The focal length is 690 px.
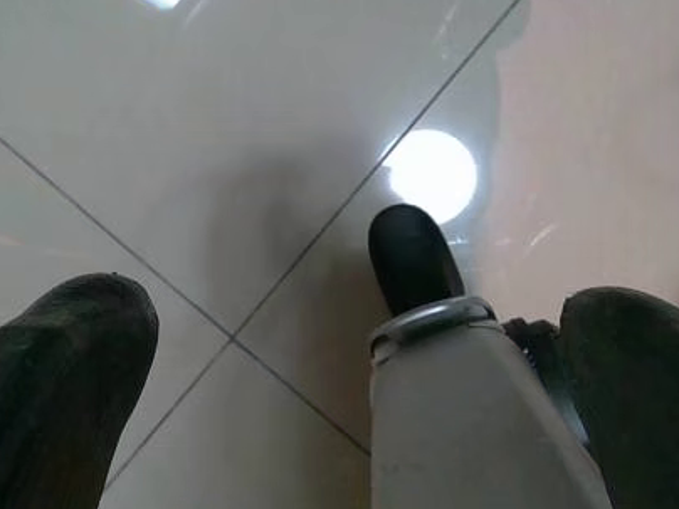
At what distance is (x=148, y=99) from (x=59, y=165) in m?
0.110

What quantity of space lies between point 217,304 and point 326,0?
0.987ft

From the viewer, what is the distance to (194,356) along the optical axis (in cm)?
65.9

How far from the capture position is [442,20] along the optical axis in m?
0.616

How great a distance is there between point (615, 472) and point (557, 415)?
105 millimetres

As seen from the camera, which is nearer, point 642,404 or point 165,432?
point 642,404

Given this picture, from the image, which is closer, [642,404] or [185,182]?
[642,404]

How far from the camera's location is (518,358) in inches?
9.58

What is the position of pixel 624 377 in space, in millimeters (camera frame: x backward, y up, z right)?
(-86, -15, 35)

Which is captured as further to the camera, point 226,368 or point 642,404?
point 226,368

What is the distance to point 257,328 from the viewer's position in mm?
672

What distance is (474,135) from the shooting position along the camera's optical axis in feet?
2.063

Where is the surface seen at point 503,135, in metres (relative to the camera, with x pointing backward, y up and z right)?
(-0.626, 0.107, 0.148)

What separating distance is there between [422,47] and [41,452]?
0.601 m

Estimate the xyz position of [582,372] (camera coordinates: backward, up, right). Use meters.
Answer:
(-0.098, -0.017, 0.034)

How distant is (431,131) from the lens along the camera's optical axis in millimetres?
632

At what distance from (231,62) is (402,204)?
0.678 feet

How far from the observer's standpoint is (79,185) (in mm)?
648

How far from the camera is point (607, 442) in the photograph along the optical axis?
0.091 metres

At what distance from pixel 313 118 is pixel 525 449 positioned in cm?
49.6

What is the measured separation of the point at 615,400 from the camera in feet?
0.288
